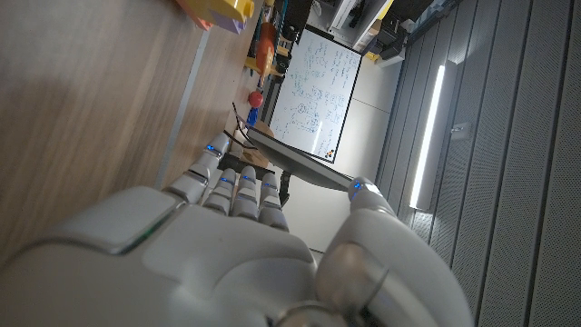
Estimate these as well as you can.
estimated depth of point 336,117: 2120 millimeters
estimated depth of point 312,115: 2087 millimeters
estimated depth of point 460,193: 1448 millimeters
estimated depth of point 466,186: 1426 millimeters
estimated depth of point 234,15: 144 millimeters
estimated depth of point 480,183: 1341 millimeters
